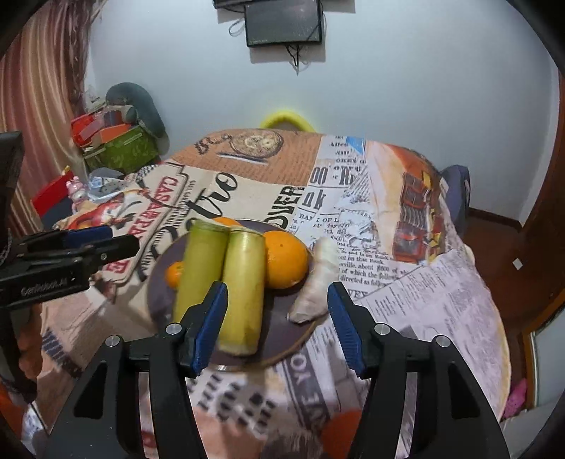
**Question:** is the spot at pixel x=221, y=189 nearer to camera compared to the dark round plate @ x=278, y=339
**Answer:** No.

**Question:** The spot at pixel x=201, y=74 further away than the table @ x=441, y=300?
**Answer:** Yes.

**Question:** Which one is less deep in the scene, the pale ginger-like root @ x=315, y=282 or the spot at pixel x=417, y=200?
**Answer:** The pale ginger-like root @ x=315, y=282 is in front.

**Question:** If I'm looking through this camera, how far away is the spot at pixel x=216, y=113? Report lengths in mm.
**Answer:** 1198 mm or so.

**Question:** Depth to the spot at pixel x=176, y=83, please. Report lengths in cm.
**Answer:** About 107.9 cm from the camera.

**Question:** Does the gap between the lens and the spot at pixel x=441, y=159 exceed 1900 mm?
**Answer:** No.

